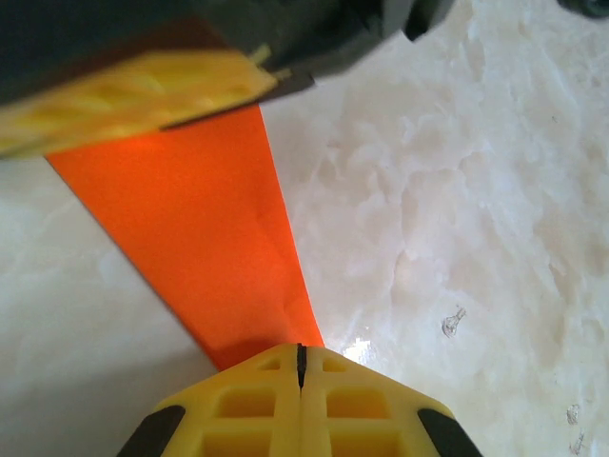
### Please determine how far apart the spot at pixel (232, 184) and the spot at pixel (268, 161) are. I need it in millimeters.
14 mm

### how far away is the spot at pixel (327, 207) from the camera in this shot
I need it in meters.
0.118 m

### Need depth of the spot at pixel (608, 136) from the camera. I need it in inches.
9.3 in

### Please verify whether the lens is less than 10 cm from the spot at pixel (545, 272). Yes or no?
No

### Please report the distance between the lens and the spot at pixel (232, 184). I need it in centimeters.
10.3 cm

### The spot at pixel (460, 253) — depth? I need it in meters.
0.141 m

